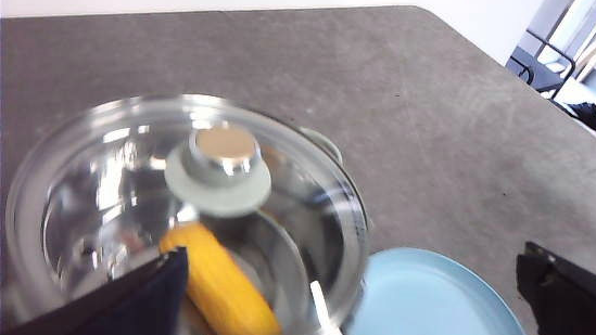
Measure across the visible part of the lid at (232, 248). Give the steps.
Real size ≈ 24.2 cm
Edges: (18, 170), (357, 294)
Apparent size = sqrt((357 - 18)^2 + (294 - 170)^2) = 361 px
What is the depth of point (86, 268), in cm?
31.8
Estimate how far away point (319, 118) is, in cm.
71.1
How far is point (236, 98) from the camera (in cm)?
68.6
